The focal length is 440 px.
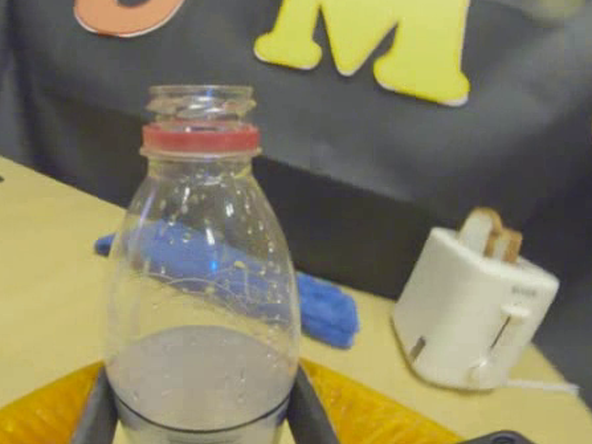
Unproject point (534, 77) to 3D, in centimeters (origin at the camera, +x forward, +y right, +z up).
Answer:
(55.8, 39.0, 23.5)

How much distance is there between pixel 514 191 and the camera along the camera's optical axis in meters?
0.59

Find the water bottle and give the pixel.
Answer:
[199, 312]

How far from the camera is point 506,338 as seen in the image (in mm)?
411

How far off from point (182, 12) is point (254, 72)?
0.23 metres

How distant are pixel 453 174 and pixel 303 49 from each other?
338 millimetres

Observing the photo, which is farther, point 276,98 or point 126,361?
point 276,98

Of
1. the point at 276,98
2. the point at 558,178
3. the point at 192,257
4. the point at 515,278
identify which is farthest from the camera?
the point at 276,98

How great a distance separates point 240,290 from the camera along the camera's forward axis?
10.4 centimetres

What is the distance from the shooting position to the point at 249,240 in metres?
0.11

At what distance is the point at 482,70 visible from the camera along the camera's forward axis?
587mm

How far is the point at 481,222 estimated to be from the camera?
1.711 ft

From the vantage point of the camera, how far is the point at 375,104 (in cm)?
64.2

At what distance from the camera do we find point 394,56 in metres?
0.63

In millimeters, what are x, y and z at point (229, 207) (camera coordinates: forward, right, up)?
(105, -16, 4)

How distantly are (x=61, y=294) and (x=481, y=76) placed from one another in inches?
26.38

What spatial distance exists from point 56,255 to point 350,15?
62.5 centimetres

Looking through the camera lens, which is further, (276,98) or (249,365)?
(276,98)
